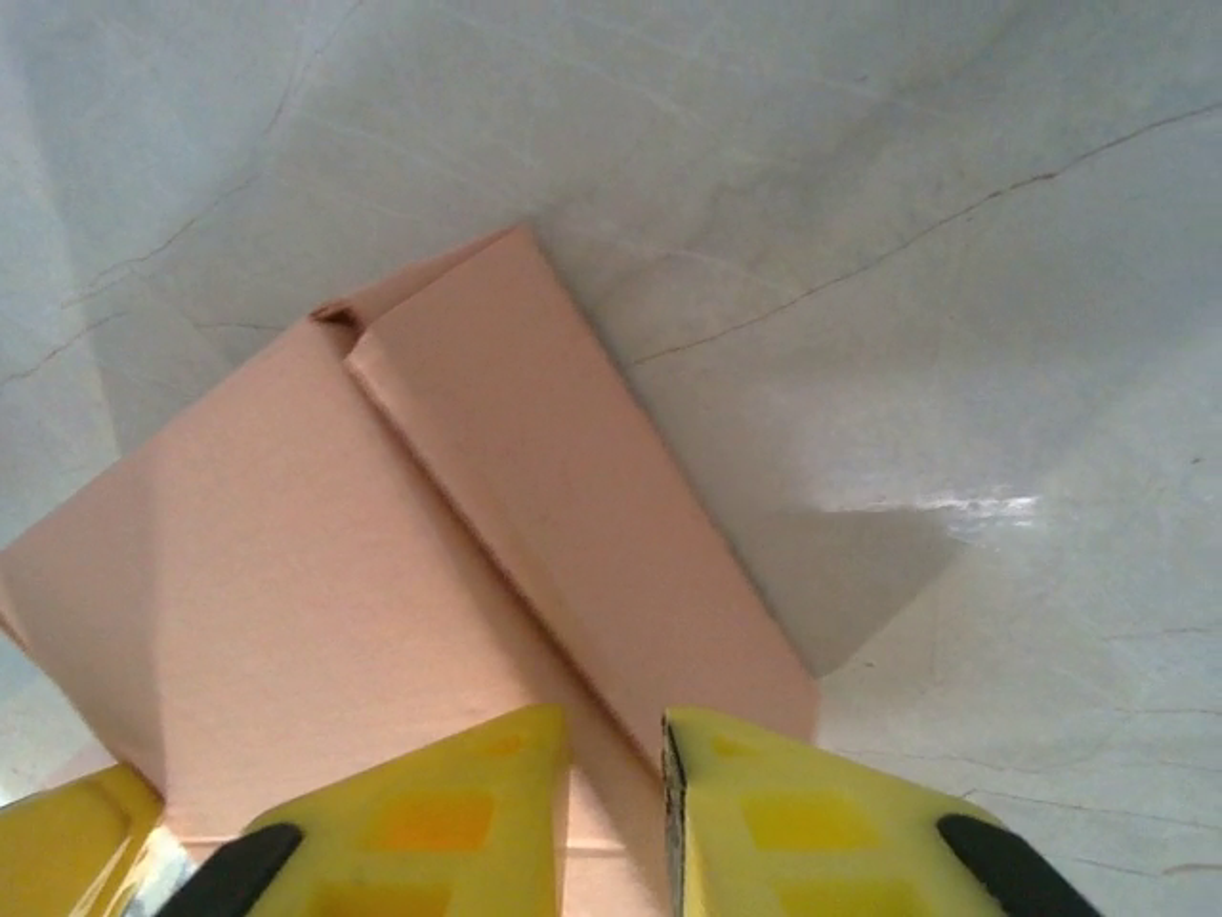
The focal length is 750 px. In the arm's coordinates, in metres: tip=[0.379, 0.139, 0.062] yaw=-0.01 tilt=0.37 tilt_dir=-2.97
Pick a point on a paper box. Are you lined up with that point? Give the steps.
Paper box: at (422, 526)
Spot straight below the gripper: (651, 661)
Gap right in the picture ≈ -0.025 m
Gap up in the picture ≈ 0.025 m
Picture right, in the arm's axes = (cos(yaw), sin(yaw)) = (cos(-0.01), sin(-0.01)) = (1.000, -0.010)
Picture up, in the arm's axes = (-sin(yaw), cos(yaw)) = (0.010, 1.000)
Move = gap right × picture right + gap up × picture up = -0.025 × (1.000, -0.010) + 0.025 × (0.010, 1.000) = (-0.025, 0.025) m
Goal = tip + move = (0.379, 0.139) + (-0.025, 0.025) = (0.354, 0.164) m
Length of the move = √((-0.025)² + 0.025²) = 0.035 m
Lined up (within 0.02 m)? 0.035 ≥ 0.02, so no
